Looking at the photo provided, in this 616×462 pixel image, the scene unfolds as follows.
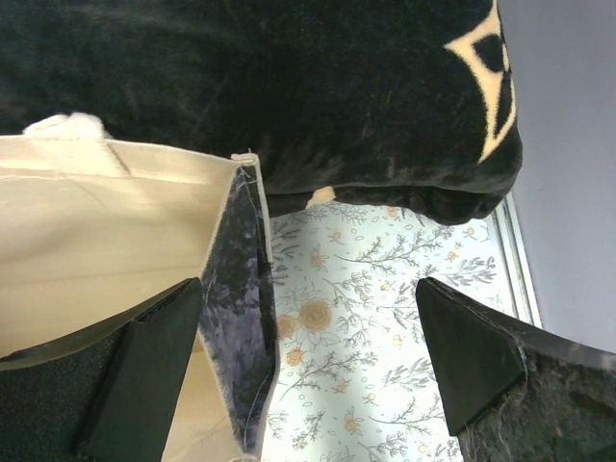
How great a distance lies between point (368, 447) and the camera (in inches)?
17.86

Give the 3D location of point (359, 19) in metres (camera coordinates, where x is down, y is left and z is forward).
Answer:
(-0.152, -0.034, 0.264)

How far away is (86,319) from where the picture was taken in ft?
1.30

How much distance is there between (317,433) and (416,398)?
129mm

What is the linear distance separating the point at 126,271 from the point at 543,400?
1.348 ft

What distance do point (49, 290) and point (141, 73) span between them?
10.96 inches

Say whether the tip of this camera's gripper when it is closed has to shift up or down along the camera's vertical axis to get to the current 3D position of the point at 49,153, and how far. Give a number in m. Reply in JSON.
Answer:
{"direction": "up", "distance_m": 0.060}

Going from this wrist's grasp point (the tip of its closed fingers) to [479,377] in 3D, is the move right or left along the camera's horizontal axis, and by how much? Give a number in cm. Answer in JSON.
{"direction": "right", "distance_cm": 4.3}

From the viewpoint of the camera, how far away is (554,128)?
0.45 metres

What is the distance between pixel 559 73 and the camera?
42.5 centimetres

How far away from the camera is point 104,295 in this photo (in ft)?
1.32

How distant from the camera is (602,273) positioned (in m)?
0.41

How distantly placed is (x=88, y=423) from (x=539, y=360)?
0.290 ft

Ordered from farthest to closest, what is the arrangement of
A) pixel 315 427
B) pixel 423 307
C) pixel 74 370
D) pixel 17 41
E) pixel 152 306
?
pixel 315 427 → pixel 17 41 → pixel 423 307 → pixel 152 306 → pixel 74 370

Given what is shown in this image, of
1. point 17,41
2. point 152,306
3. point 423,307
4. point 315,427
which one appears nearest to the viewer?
point 152,306

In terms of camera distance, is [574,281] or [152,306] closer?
[152,306]

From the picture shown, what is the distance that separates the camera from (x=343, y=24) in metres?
0.26

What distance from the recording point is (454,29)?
0.29 metres

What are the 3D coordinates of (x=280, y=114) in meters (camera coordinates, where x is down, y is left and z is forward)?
(-0.092, 0.023, 0.285)

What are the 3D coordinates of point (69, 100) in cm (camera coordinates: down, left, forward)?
(-9.2, 16.6, 25.5)

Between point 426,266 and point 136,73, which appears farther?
point 426,266

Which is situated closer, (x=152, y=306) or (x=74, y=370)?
(x=74, y=370)

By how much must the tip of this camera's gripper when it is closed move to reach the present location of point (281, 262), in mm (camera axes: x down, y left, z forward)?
(15, 36, 319)

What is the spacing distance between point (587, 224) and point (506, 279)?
0.379 ft

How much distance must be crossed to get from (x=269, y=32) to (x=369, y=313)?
33.5 centimetres

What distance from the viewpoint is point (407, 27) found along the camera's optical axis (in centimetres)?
27.4

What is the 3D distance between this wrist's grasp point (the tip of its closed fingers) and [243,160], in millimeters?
79
